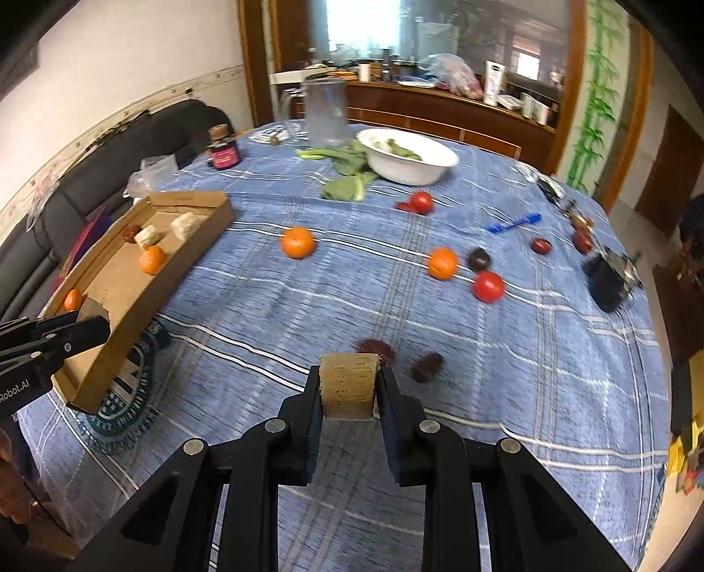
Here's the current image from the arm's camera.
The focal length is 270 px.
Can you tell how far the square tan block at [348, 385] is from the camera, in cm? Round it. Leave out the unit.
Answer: 10
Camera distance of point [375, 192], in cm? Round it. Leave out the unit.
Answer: 35
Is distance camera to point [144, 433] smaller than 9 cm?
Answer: No.
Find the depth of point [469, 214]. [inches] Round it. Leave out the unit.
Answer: 12
